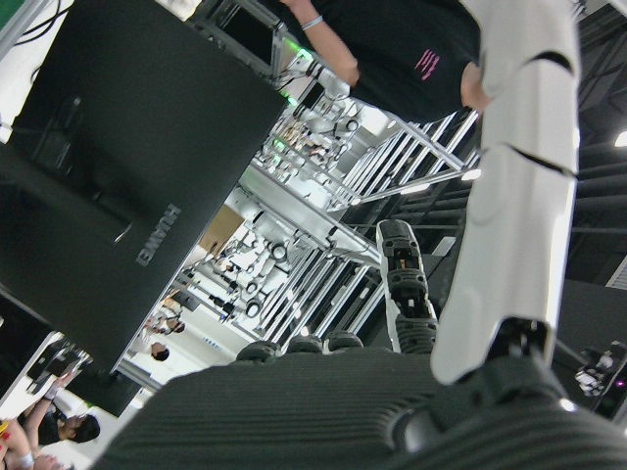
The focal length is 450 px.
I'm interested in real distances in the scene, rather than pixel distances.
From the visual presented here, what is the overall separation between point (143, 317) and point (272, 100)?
1.229 ft

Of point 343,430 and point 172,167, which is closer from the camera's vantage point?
point 343,430

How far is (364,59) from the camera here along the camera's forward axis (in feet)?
5.050

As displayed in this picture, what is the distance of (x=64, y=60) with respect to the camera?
619 mm

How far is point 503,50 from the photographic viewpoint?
0.086 metres

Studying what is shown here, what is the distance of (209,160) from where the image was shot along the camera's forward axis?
607 mm

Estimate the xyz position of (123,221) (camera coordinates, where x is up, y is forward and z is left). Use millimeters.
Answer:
(22, 597, 251)

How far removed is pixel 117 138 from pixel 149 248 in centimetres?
15.8

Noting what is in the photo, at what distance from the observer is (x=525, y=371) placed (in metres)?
0.067

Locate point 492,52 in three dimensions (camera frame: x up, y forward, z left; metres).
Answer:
(0.036, 0.088, -0.034)

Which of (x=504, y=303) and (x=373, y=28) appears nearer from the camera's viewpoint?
(x=504, y=303)

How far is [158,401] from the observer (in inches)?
3.17

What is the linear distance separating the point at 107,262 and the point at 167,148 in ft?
0.657

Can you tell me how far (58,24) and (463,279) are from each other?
812mm

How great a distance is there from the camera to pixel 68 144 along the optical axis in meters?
0.644

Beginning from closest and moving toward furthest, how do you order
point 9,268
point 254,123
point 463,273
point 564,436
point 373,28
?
point 564,436 < point 463,273 < point 254,123 < point 9,268 < point 373,28

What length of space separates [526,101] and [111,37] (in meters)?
0.648

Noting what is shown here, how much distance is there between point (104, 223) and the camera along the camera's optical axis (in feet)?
1.908

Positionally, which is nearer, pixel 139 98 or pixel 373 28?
pixel 139 98

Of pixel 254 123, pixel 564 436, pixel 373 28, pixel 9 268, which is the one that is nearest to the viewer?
pixel 564 436

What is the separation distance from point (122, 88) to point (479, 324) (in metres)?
0.642

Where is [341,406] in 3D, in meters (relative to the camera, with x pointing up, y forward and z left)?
(-0.029, 0.077, -0.004)

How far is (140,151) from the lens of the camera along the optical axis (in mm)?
622
